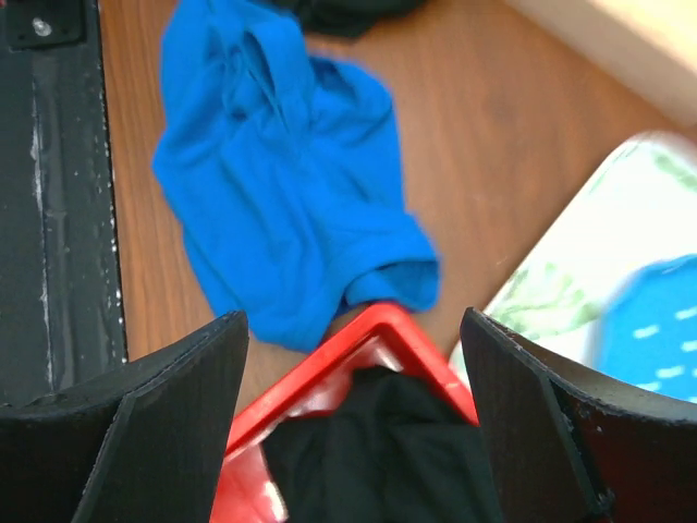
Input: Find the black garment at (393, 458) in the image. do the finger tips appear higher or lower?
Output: higher
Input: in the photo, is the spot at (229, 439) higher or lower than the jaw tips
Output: lower
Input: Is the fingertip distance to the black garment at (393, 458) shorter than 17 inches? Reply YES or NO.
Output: YES
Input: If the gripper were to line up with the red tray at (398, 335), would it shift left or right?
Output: right
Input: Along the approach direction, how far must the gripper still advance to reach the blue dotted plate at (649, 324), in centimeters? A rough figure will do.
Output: ~11 centimeters
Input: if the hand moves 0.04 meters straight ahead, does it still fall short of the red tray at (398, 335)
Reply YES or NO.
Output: YES
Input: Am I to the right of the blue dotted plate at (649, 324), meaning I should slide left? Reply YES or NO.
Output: NO
